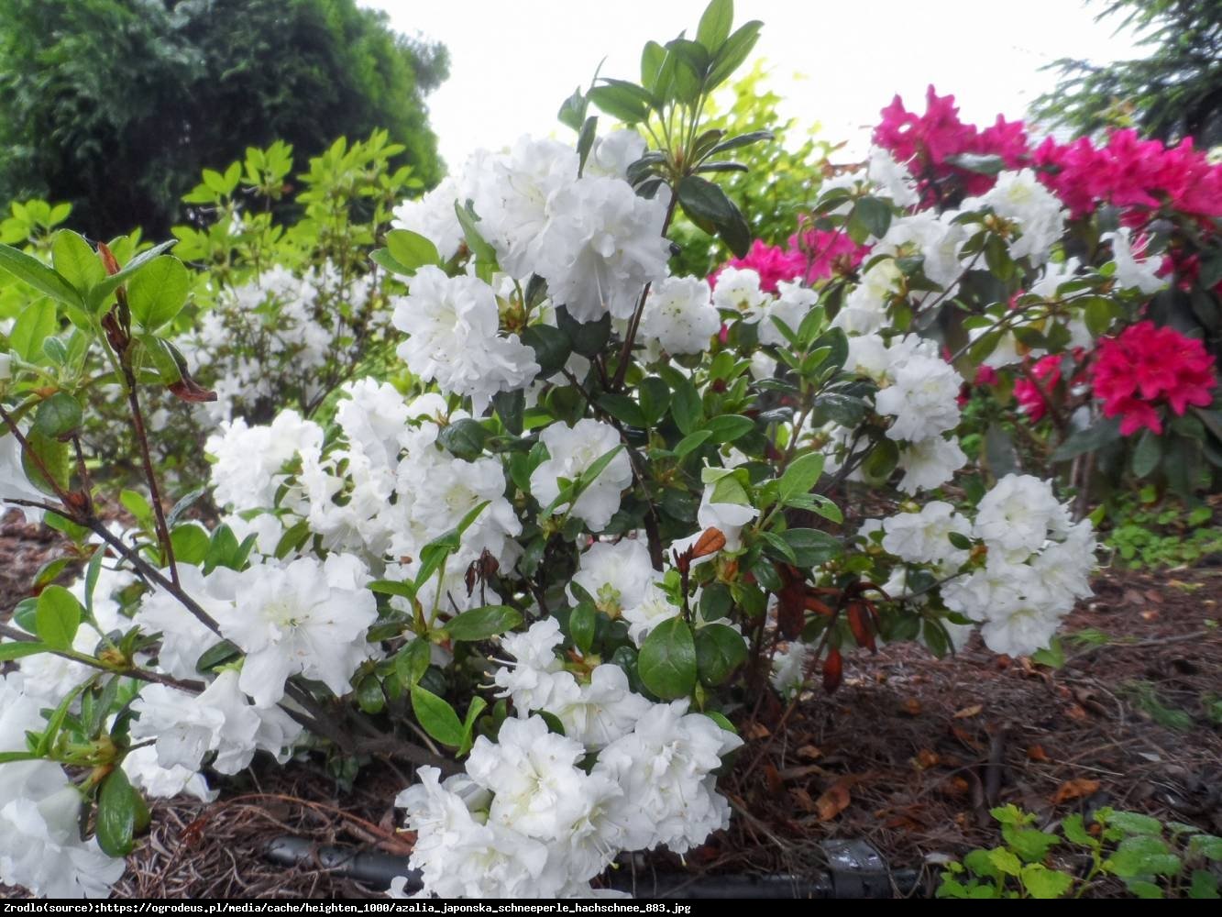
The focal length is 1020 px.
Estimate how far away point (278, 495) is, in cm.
52.9
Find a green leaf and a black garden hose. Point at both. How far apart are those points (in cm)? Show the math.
Green leaf: at (126, 274), depth ≈ 32.1 cm
Black garden hose: at (839, 876), depth ≈ 45.6 cm
Offset in the image plane ≈ 35.4 cm
Depth offset = 45.6 − 32.1 = 13.5 cm
Distance = √(offset in the image plane² + depth offset²) = √(35.4² + 13.5²) = 37.9 cm
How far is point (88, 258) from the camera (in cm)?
33.0
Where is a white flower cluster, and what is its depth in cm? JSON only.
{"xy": [558, 795], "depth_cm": 35.2}
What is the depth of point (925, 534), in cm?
50.0
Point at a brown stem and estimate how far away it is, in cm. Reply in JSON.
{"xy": [149, 469], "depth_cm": 37.7}
